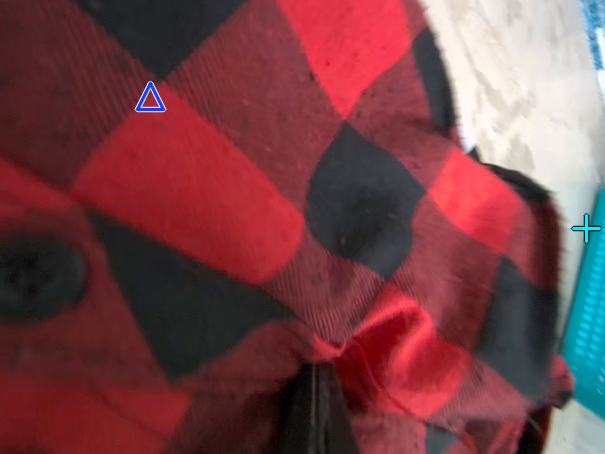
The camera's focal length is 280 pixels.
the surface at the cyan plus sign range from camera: 380mm
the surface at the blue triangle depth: 63mm
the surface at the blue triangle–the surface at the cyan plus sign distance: 544mm
